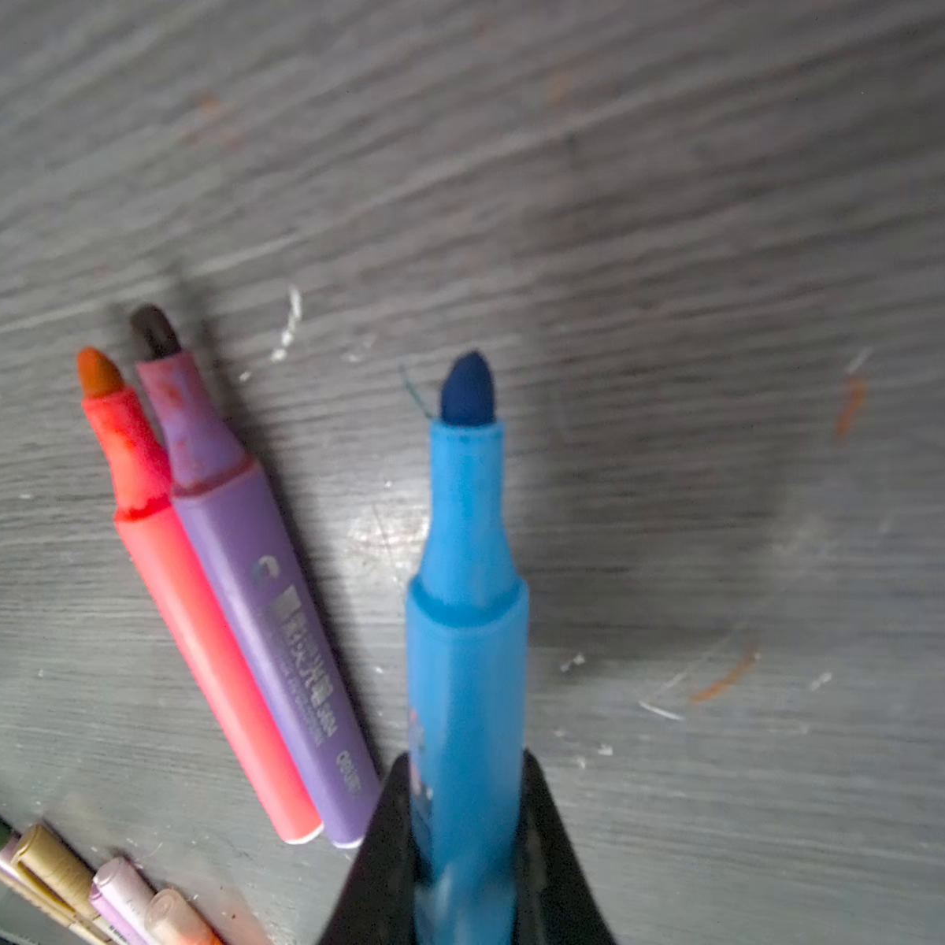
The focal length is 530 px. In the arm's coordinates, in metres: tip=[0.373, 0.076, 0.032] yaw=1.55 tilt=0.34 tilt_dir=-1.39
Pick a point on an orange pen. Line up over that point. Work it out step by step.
Orange pen: pixel (147, 523)
Where the gripper would land: (488, 694)
Error right in the picture ≈ -0.057 m
Error up in the picture ≈ 0.039 m
Picture right, in the arm's axes = (cos(yaw), sin(yaw)) = (cos(1.55), sin(1.55)) = (0.021, 1.000)
Picture up, in the arm's axes = (-sin(yaw), cos(yaw)) = (-1.000, 0.021)
Move = error right × picture right + error up × picture up = -0.057 × (0.021, 1.000) + 0.039 × (-1.000, 0.021) = (-0.040, -0.056) m
Target = tip + move = (0.373, 0.076) + (-0.040, -0.056) = (0.333, 0.020) m
Length of the move = √((-0.040)² + (-0.056)²) = 0.069 m
Lined up before moving (within 0.02 m)? 0.069 ≥ 0.02, so no
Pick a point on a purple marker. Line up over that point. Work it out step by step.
Purple marker: pixel (221, 494)
Where the gripper would land: (488, 694)
Error right in the picture ≈ -0.041 m
Error up in the picture ≈ 0.046 m
Picture right, in the arm's axes = (cos(yaw), sin(yaw)) = (cos(1.55), sin(1.55)) = (0.021, 1.000)
Picture up, in the arm's axes = (-sin(yaw), cos(yaw)) = (-1.000, 0.021)
Move = error right × picture right + error up × picture up = -0.041 × (0.021, 1.000) + 0.046 × (-1.000, 0.021) = (-0.047, -0.040) m
Target = tip + move = (0.373, 0.076) + (-0.047, -0.040) = (0.326, 0.036) m
Length of the move = √((-0.047)² + (-0.040)²) = 0.062 m
Lined up before moving (within 0.02 m)? 0.062 ≥ 0.02, so no
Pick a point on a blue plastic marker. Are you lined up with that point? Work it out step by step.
Blue plastic marker: pixel (478, 805)
Where the gripper would land: (488, 694)
Error right in the picture ≈ 0.008 m
Error up in the picture ≈ 0.024 m (as if seen from straight overhead; perspective puts the point's pixel below the landing spot)
Picture right, in the arm's axes = (cos(yaw), sin(yaw)) = (cos(1.55), sin(1.55)) = (0.021, 1.000)
Picture up, in the arm's axes = (-sin(yaw), cos(yaw)) = (-1.000, 0.021)
Move = error right × picture right + error up × picture up = 0.008 × (0.021, 1.000) + 0.024 × (-1.000, 0.021) = (-0.024, 0.009) m
Target = tip + move = (0.373, 0.076) + (-0.024, 0.009) = (0.349, 0.085) m
Length of the move = √((-0.024)² + 0.009²) = 0.026 m
Lined up (within 0.02 m)? 0.026 ≥ 0.02, so no
